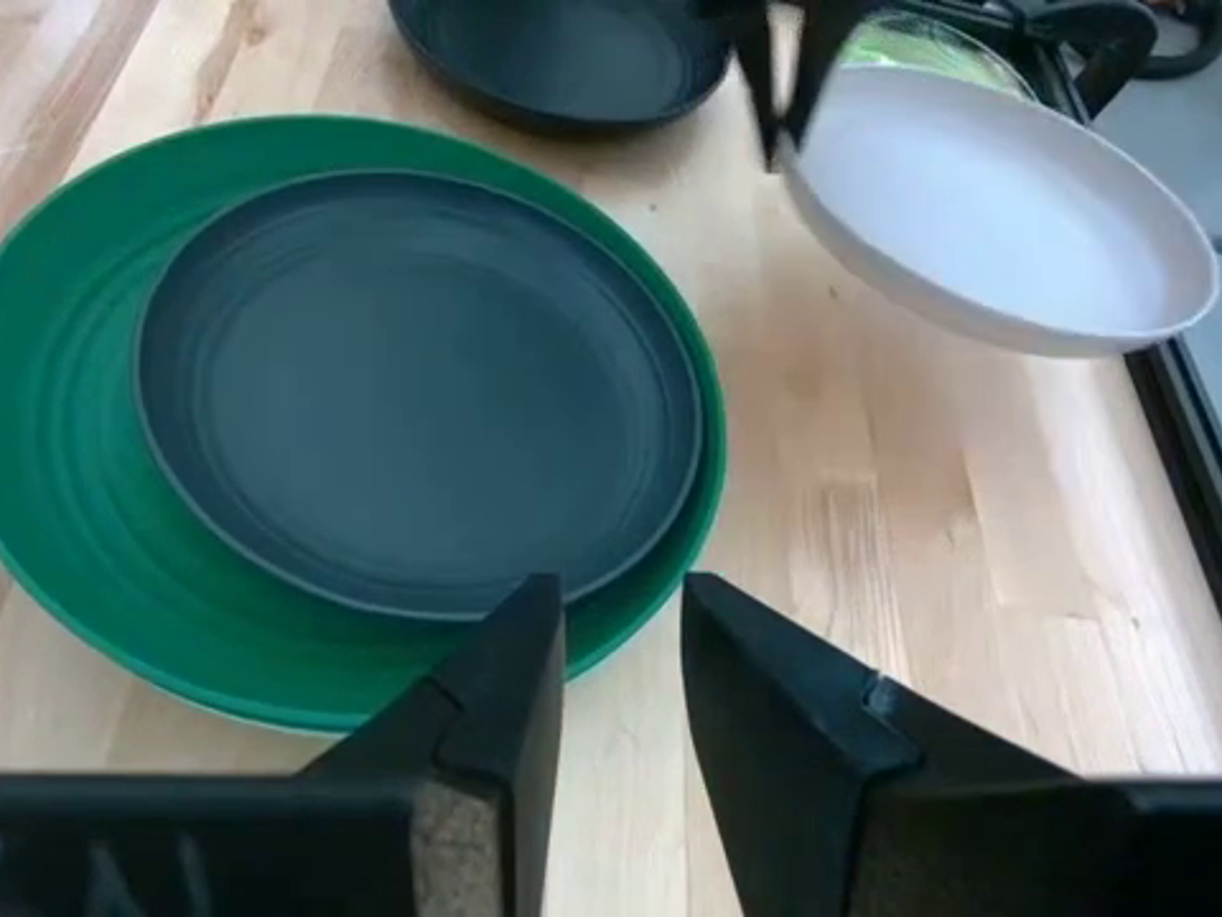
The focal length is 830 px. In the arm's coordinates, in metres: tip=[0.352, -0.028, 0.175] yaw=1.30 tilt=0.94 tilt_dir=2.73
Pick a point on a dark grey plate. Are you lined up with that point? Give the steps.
Dark grey plate: pixel (421, 383)
Going straight down, the gripper lands at: (471, 826)
Gap right in the image ≈ -0.029 m
Gap up in the image ≈ 0.141 m
Image right, in the arm's axes = (cos(yaw), sin(yaw)) = (cos(1.30), sin(1.30)) = (0.267, 0.964)
Image up, in the arm's axes = (-sin(yaw), cos(yaw)) = (-0.964, 0.267)
Move = gap right * image right + gap up * image up = -0.029 * (0.267, 0.964) + 0.141 * (-0.964, 0.267) = (-0.144, 0.010) m
New position = tip + move = (0.352, -0.028) + (-0.144, 0.010) = (0.208, -0.018) m
Length of the move = sqrt((-0.144)^2 + 0.010^2) = 0.144 m
Lined up (within 0.02 m)? 0.144 >= 0.02, so no
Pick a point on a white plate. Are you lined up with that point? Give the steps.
White plate: pixel (994, 207)
Going straight down, the gripper lands at: (471, 826)
Gap right in the image ≈ 0.218 m
Gap up in the image ≈ 0.254 m
Image right, in the arm's axes = (cos(yaw), sin(yaw)) = (cos(1.30), sin(1.30)) = (0.267, 0.964)
Image up, in the arm's axes = (-sin(yaw), cos(yaw)) = (-0.964, 0.267)
Move = gap right * image right + gap up * image up = 0.218 * (0.267, 0.964) + 0.254 * (-0.964, 0.267) = (-0.187, 0.278) m
New position = tip + move = (0.352, -0.028) + (-0.187, 0.278) = (0.165, 0.250) m
Length of the move = sqrt((-0.187)^2 + 0.278^2) = 0.335 m
Lined up (within 0.02 m)? 0.335 >= 0.02, so no
